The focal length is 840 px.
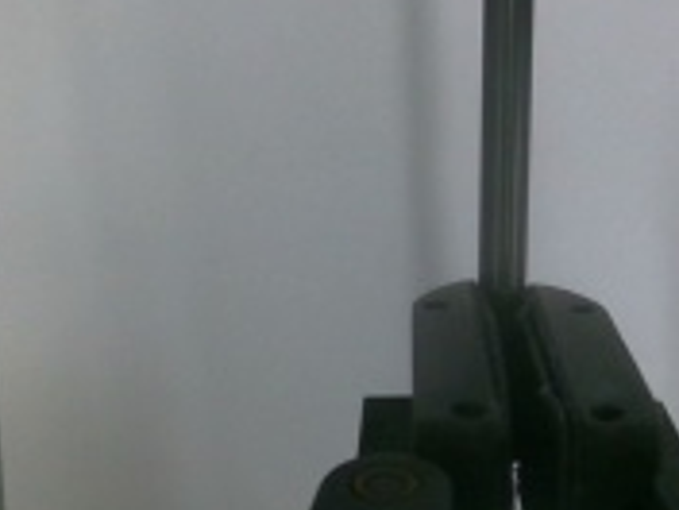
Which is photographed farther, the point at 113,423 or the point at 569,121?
the point at 113,423

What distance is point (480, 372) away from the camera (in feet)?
0.268

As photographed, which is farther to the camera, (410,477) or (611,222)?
(611,222)

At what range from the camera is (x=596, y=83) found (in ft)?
0.528

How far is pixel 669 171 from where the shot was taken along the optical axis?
15.9 cm

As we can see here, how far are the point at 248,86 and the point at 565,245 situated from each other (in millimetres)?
71

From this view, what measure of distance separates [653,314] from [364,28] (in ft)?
0.265

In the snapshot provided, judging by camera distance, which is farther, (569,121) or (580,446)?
(569,121)

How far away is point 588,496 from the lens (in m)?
0.071

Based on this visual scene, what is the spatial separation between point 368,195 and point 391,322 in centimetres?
2.6

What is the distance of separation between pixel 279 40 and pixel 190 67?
19 millimetres

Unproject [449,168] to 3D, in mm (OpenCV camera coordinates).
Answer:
(22, -17, 167)

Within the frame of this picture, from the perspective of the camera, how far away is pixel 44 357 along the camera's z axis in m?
0.185

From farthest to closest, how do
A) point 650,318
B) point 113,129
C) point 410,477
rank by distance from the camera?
point 113,129
point 650,318
point 410,477

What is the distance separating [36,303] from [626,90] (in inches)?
5.09

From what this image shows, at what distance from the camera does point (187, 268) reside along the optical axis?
0.585ft

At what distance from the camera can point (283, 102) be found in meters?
0.173

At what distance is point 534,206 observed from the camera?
0.538 feet

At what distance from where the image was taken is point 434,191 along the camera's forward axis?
168 millimetres

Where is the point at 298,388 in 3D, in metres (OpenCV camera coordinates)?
(-0.008, 0.028, 0.175)

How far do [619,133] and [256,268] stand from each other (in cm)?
7.8

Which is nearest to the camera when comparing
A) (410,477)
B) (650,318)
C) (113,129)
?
(410,477)

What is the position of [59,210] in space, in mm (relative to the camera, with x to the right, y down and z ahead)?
(-58, -9, 183)
